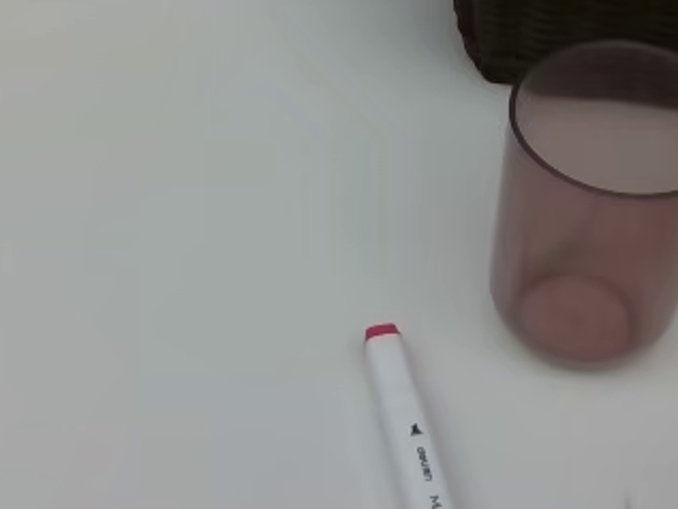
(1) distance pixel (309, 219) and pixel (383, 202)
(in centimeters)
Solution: About 2.7 cm apart.
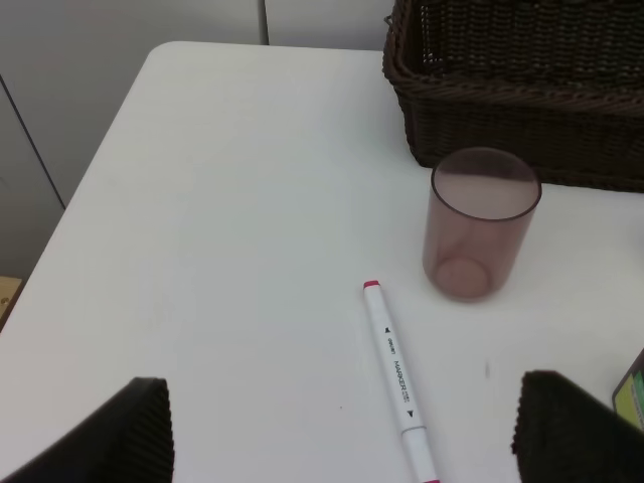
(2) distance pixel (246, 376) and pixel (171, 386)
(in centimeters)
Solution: About 4.5 cm apart.
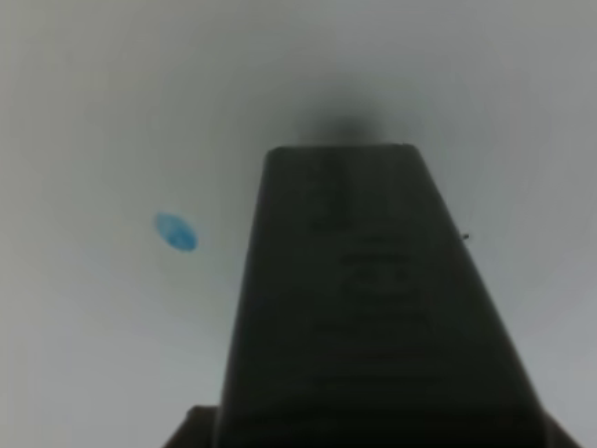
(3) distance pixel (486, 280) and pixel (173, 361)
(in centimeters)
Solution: About 7.6 cm apart.
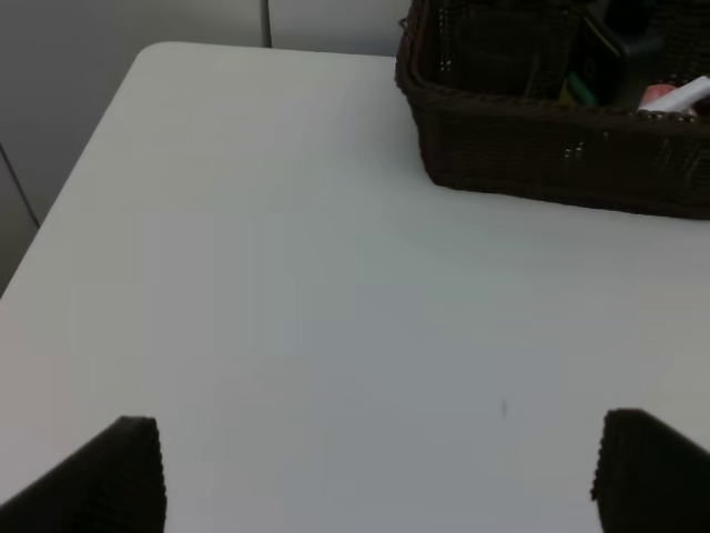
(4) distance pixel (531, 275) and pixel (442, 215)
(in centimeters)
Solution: About 8.5 cm apart.
